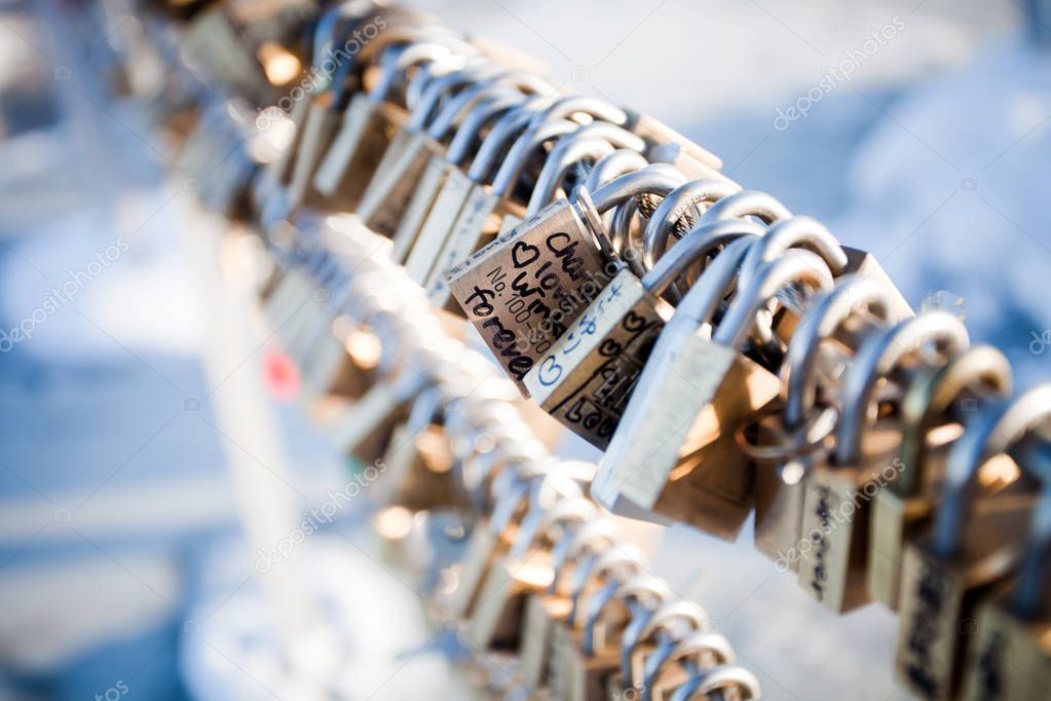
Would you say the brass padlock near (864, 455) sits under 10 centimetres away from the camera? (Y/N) N
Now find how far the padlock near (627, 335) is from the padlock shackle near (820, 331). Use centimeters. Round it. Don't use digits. six centimetres
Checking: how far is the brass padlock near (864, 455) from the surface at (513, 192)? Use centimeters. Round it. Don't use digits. fifteen centimetres
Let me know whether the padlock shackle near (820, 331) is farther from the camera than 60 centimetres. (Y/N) N
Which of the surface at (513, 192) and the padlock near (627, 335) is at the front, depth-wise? the padlock near (627, 335)
